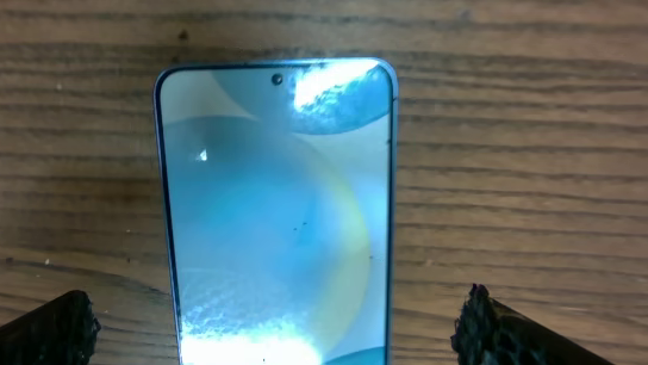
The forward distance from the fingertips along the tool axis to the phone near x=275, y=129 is 4.4 centimeters.
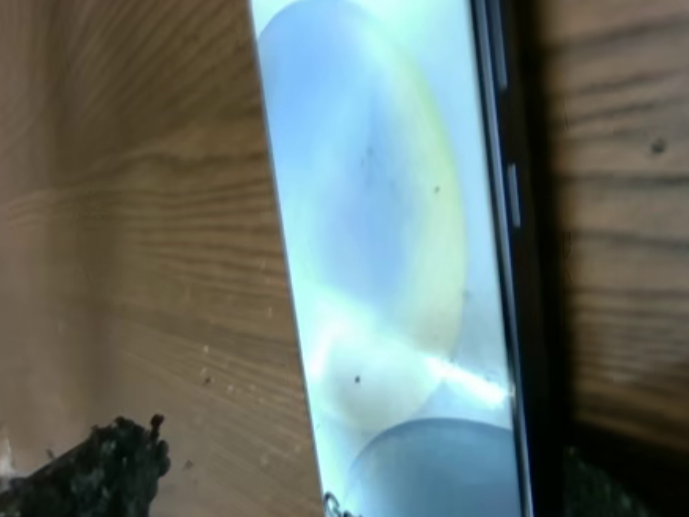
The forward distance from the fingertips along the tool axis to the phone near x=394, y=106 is 2.3 centimeters.
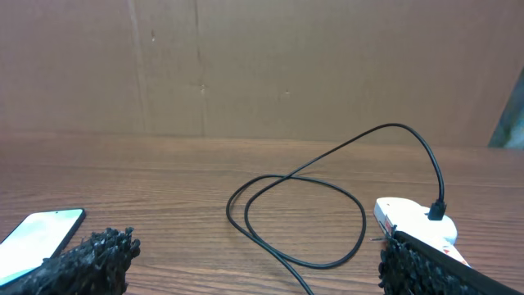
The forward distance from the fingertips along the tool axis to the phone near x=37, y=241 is 17.3 centimeters.
